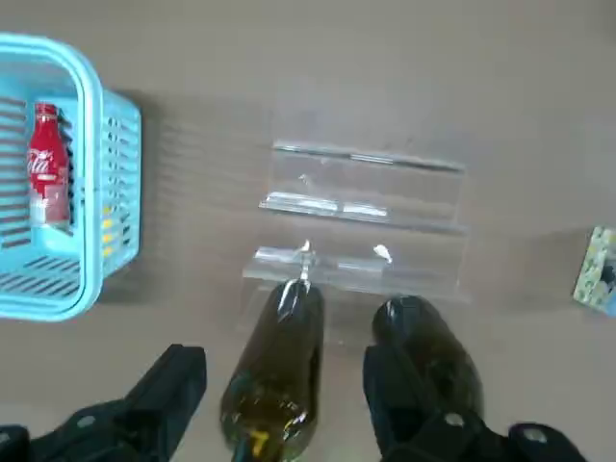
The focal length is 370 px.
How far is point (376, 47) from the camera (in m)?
0.547
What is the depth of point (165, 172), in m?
0.593
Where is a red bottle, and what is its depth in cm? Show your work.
Location: (48, 156)
Edges: (48, 104), (48, 224)
Apparent span = 224 - 104 = 120 px
Actual span: about 18.1 cm
Distance = focal length * actual span / apparent span = 370 * 18.1 / 120 = 55.8 cm
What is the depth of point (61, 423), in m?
0.685
